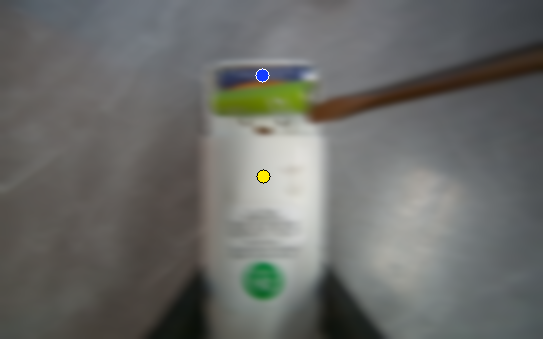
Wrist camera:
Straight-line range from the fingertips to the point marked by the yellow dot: 4.9 cm.
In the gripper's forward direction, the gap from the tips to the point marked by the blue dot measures 3.2 cm.
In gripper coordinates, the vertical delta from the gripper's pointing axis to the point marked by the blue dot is 8.4 cm up.
